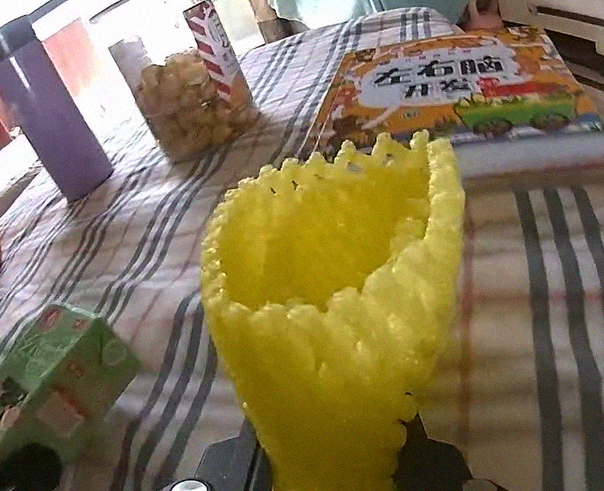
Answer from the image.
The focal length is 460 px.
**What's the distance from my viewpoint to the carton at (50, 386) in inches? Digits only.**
5.7

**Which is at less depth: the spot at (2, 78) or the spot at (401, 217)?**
spot at (401, 217)

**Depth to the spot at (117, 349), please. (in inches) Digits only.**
6.6

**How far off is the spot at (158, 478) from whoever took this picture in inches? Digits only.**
5.9

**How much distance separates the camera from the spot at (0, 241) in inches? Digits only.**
16.2

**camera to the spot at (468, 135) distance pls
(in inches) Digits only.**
8.0

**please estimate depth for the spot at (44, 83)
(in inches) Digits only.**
14.5

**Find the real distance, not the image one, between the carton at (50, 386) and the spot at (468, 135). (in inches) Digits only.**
8.2

